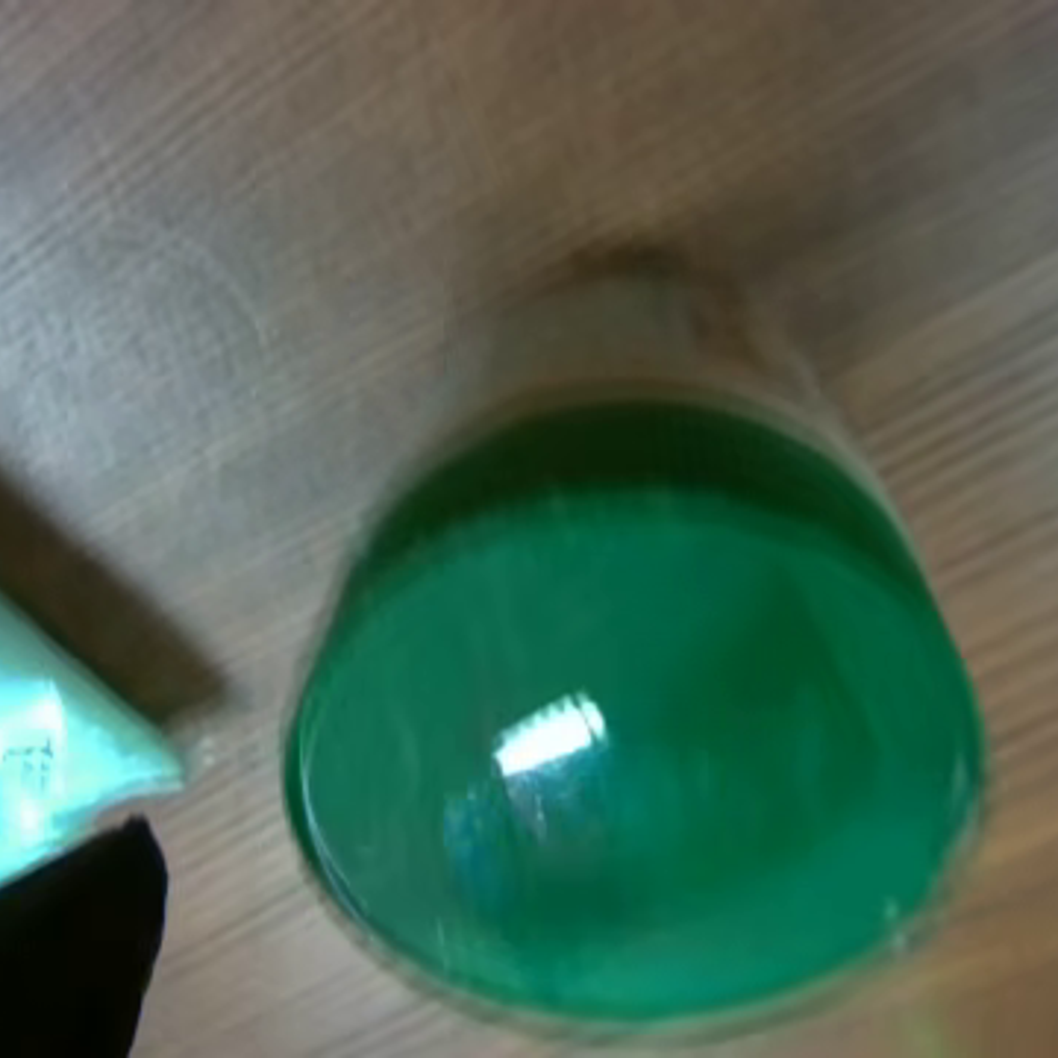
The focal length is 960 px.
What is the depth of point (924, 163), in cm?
14.1
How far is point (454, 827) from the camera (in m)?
0.090
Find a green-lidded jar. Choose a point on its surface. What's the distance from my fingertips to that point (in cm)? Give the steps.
Where the fingertips would meet: pixel (620, 876), depth ≈ 9.5 cm
Green-lidded jar: pixel (636, 745), depth ≈ 8.6 cm
Forward = object depth − fingertip depth = 8.6 − 9.5 = -0.9 cm
Right of the fingertips ≈ 0.1 cm
Down from the fingertips ≈ -1.5 cm
Straight-line distance = √(forward² + right² + down²) = √((-0.9)² + 0.1² + (-1.5)²) = 1.8 cm
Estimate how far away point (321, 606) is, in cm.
17.7
